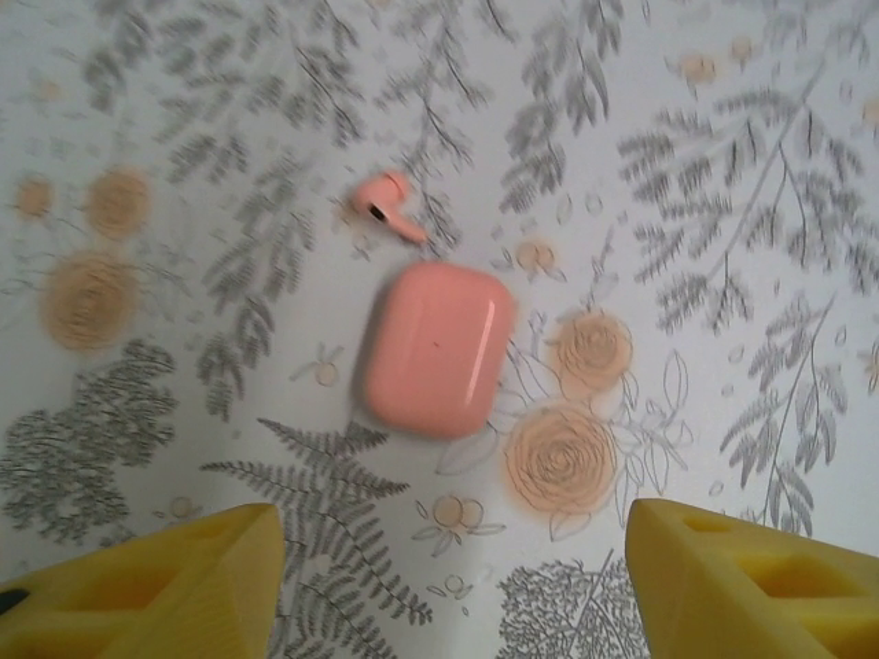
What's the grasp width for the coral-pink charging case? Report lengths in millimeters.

44 millimeters

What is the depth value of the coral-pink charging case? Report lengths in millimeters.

181 millimeters

